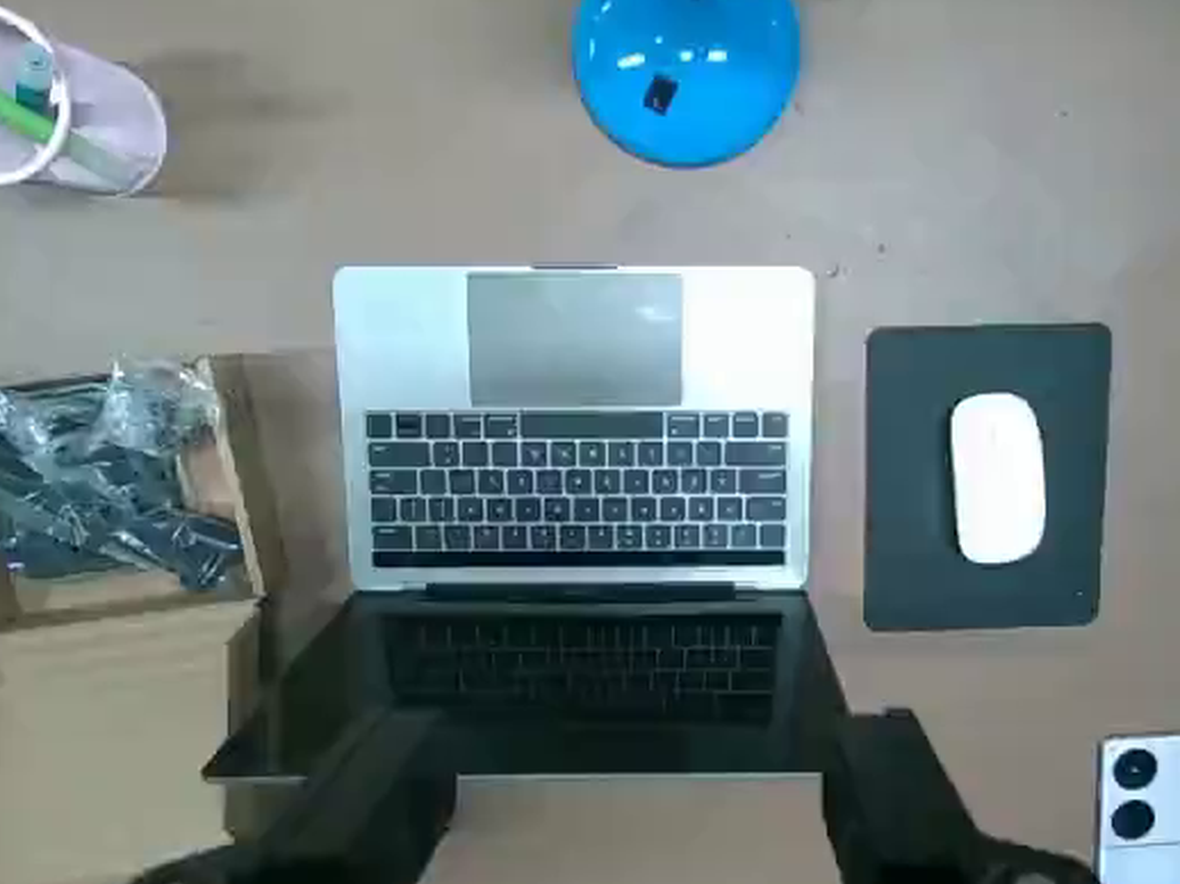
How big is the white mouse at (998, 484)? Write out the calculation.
Physical span ≈ 11.4 cm
Edges: (992, 392), (1004, 563)
Apparent span = √((1004 - 992)² + (563 - 392)²) = 171 px
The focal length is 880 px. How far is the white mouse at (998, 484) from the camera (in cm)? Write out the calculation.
Depth = focal length · physical span / apparent span = 880 · 11.4 / 171 = 58.7 cm
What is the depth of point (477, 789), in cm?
62.0
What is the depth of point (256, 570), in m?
0.553
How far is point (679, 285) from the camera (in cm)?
56.2
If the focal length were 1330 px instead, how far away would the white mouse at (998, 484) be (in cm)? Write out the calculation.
Depth = focal length · physical span / apparent span = 1330 · 11.4 / 171 = 88.7 cm
